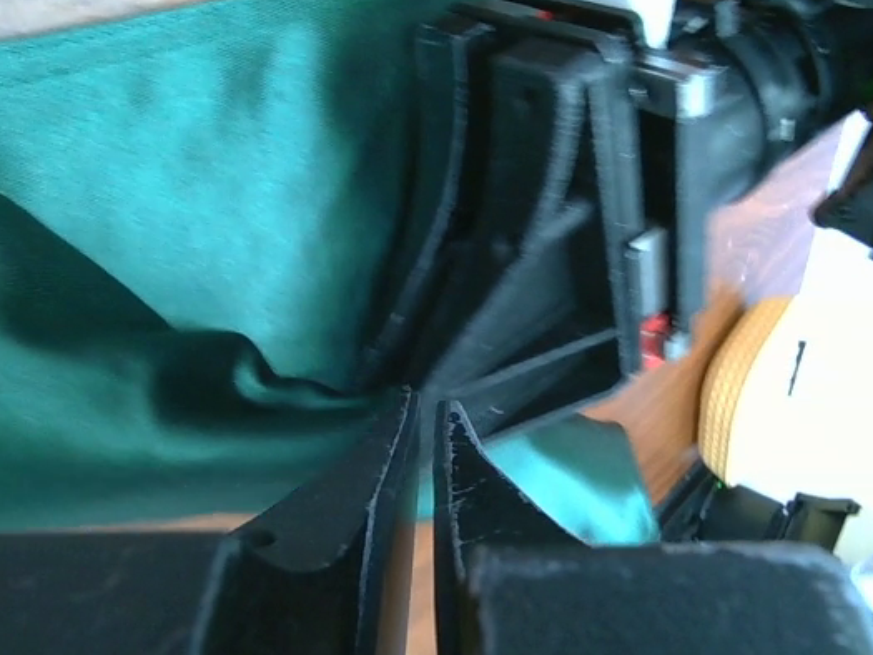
To be in line with the green cloth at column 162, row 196, the fingertips should slide 5.5 centimetres to the left.
Only counting the approach direction, the green cloth is forward of the fingertip plane by 2.8 centimetres.
